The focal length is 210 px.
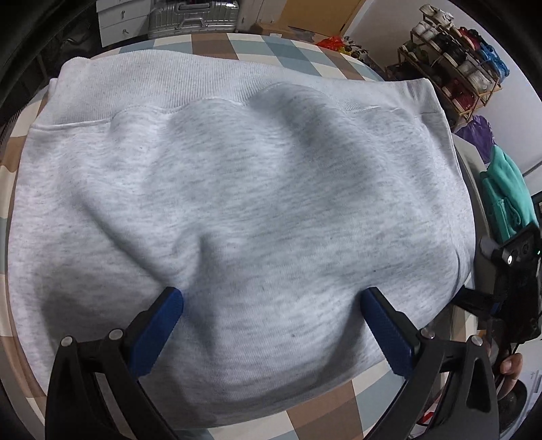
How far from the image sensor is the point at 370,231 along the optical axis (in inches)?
4.46

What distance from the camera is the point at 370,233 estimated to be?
0.113 metres

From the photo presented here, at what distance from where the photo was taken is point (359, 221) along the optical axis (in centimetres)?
11.4
